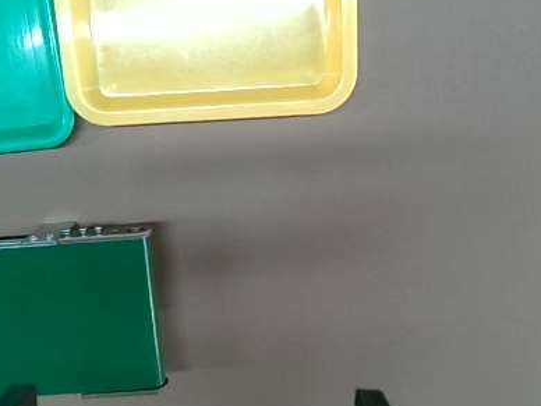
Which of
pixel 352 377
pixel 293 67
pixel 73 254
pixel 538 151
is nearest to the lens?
pixel 73 254

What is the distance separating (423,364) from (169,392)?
279 millimetres

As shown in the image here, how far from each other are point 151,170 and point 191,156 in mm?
42

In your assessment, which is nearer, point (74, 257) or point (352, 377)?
point (74, 257)

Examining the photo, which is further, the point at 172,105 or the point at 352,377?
the point at 352,377

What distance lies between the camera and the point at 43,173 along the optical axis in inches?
20.47

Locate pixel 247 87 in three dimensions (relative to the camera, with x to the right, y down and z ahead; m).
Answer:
(-0.022, -0.110, 0.514)

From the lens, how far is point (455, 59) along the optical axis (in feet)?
1.711

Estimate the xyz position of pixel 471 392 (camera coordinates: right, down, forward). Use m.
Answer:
(0.222, 0.210, 0.607)

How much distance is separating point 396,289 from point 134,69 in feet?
1.134

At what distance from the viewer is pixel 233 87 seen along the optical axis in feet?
1.683

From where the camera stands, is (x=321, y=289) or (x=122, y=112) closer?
(x=122, y=112)

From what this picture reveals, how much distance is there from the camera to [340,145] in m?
0.533

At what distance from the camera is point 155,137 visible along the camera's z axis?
519 mm

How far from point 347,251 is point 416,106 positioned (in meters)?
0.158

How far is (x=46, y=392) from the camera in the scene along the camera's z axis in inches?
19.67

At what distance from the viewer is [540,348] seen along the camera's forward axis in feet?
1.967

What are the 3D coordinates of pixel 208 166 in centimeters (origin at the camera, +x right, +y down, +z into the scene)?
(-6.1, -3.6, 52.9)

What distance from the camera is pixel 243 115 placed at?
498mm

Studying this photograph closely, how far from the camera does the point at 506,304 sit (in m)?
0.585

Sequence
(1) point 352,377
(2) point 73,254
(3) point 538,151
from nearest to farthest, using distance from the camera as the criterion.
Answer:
(2) point 73,254, (3) point 538,151, (1) point 352,377

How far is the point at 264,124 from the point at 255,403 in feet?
1.004

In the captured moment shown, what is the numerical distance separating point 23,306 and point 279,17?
0.355 meters
